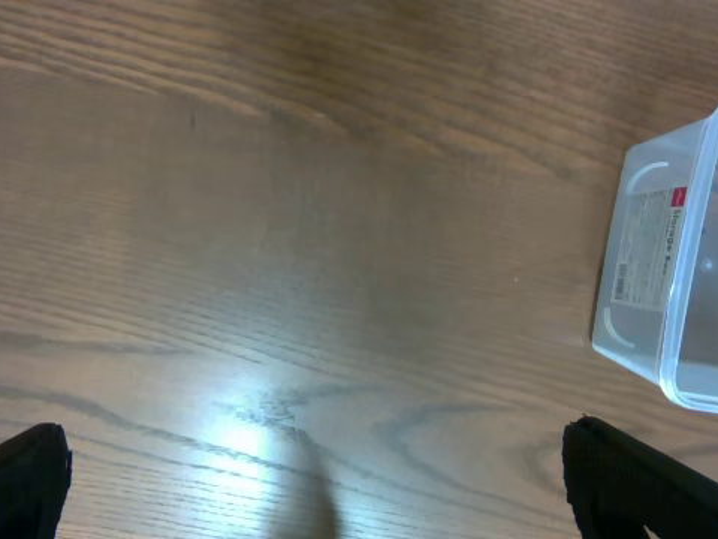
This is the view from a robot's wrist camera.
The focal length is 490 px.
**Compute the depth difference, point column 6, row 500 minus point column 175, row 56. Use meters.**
-0.272 metres.

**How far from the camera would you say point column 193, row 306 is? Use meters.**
0.358 metres.

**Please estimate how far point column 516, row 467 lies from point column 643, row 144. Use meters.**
0.264 metres.

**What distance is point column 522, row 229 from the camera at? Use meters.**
0.381 metres.

